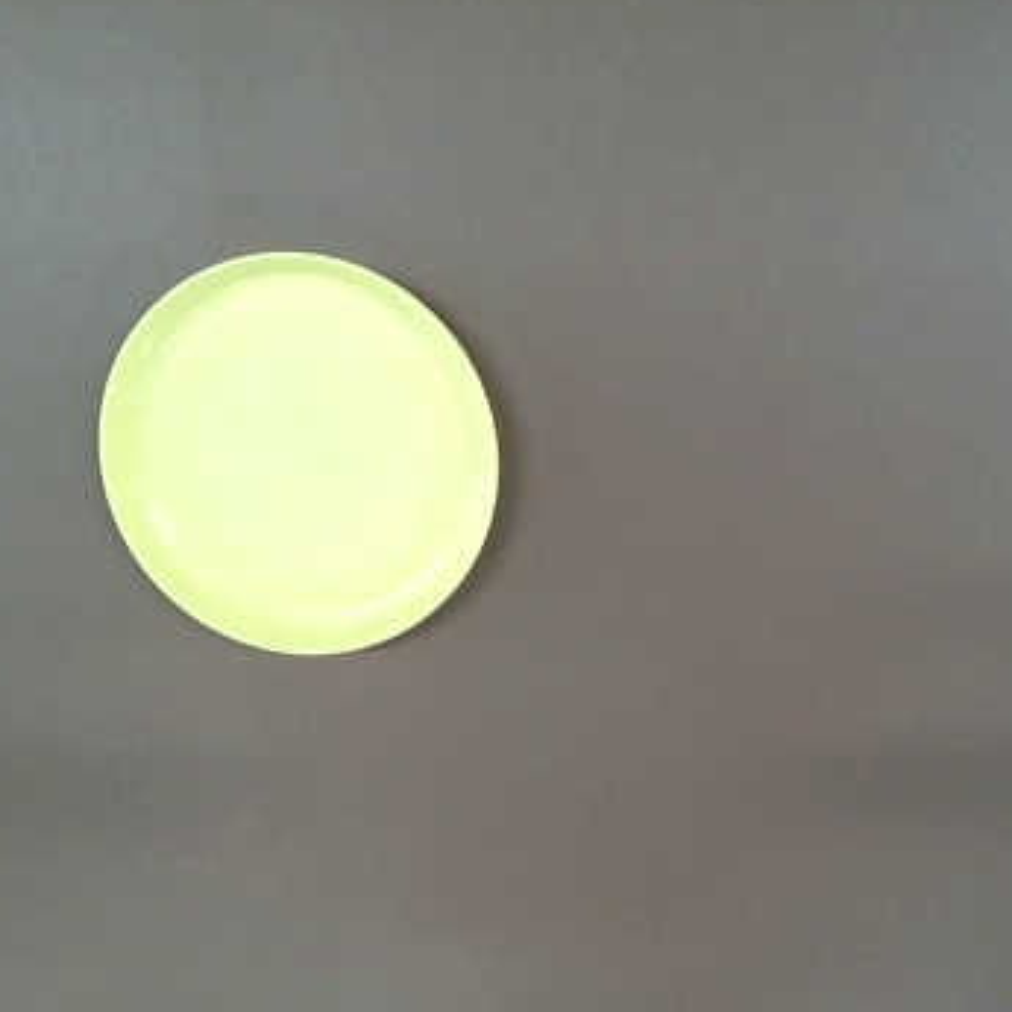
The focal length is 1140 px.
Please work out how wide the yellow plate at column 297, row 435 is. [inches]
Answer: 7.3 in
